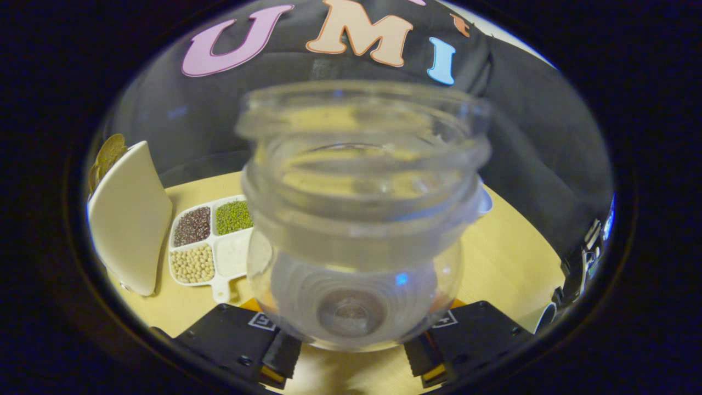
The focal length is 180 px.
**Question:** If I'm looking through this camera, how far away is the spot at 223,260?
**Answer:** Approx. 13.9 centimeters

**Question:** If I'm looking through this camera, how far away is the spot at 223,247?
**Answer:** Approx. 14.9 centimeters

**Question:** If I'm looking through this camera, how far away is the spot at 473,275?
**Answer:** Approx. 19.1 centimeters

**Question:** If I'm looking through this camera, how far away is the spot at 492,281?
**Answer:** Approx. 18.0 centimeters

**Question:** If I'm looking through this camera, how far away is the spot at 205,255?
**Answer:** Approx. 13.3 centimeters

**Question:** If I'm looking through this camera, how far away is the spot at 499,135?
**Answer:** Approx. 64.6 centimeters

